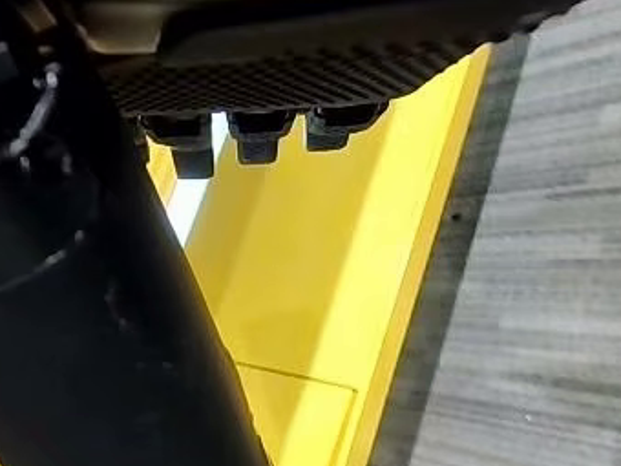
[request] What's the depth to point x=240, y=101?
(1) 75 mm
(2) 43 mm
(3) 14 mm
(4) 25 mm
[reply] 1
[request] Estimate the camera's range to point x=464, y=337.
(1) 836 mm
(2) 569 mm
(3) 1229 mm
[reply] 1
[request] I want to know how far point x=603, y=170 is from the camera.
(1) 5340 mm
(2) 1571 mm
(3) 2896 mm
(4) 852 mm
[reply] 4
[request] depth of point x=486, y=435
(1) 749 mm
(2) 361 mm
(3) 174 mm
[reply] 1
